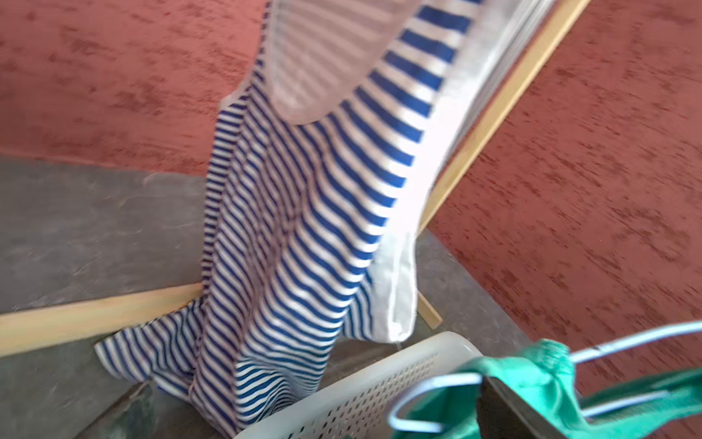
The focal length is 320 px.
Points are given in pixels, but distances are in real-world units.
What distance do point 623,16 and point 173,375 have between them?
3.187ft

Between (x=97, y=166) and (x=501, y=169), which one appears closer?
(x=97, y=166)

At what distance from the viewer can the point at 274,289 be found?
18.5cm

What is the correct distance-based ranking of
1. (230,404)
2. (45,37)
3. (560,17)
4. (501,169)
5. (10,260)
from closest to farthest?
1. (230,404)
2. (10,260)
3. (45,37)
4. (560,17)
5. (501,169)

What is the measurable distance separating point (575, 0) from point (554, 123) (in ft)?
1.256

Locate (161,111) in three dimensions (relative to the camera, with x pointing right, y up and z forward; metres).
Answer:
(-0.313, 0.167, 0.501)

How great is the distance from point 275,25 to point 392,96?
0.602ft

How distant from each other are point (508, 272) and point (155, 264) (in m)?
0.786

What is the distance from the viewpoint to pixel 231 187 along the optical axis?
27.9 centimetres

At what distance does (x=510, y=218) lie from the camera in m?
0.853

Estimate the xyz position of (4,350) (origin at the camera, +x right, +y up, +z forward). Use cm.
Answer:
(-30.2, -10.7, 25.4)

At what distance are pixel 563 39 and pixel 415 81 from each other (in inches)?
33.64

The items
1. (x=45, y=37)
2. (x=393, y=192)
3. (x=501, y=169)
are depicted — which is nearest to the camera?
(x=393, y=192)

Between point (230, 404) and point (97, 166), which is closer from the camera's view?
point (230, 404)

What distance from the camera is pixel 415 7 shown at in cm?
13.2

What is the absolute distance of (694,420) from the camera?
2.068ft

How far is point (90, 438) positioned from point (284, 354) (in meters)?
0.143

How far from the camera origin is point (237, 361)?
8.46 inches

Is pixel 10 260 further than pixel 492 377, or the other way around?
pixel 10 260

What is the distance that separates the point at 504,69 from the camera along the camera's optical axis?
0.384ft

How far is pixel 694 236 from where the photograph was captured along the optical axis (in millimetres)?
630

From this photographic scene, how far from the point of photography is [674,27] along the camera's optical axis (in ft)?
2.132

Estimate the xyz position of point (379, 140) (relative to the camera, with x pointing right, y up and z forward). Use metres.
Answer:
(0.011, 0.030, 0.136)
